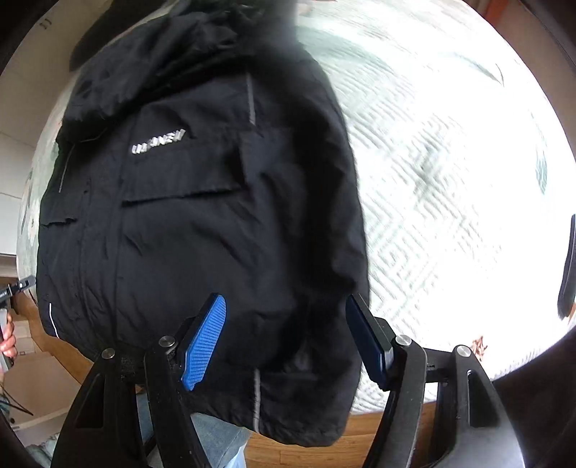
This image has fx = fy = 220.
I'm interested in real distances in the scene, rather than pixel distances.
direct distance the spot at (414, 317)–the spot at (425, 336) = 0.021 meters
direct distance the spot at (426, 324)–the spot at (435, 333) = 0.013 meters
direct distance the spot at (476, 253)–the spot at (477, 246) = 0.007 meters
distance camera to the spot at (476, 253) = 0.138 meters
the spot at (426, 324) z distance from camera = 0.140 meters
viewer distance to the spot at (414, 317) = 0.143 meters
